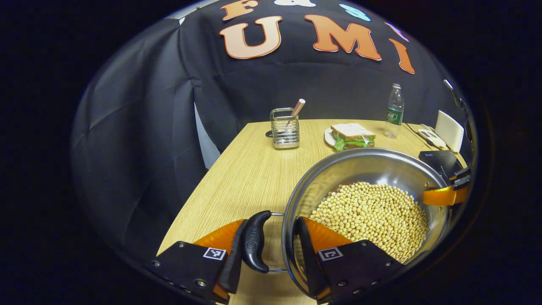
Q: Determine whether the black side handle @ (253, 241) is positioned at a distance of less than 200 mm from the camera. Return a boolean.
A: true
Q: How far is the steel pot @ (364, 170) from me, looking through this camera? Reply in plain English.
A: About 198 mm.
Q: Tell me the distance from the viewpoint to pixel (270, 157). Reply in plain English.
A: 338 mm from the camera.
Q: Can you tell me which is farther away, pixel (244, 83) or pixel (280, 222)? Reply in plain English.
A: Pixel (244, 83) lies farther out.
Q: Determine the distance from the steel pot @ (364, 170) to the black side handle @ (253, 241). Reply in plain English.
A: The distance is about 216 mm.
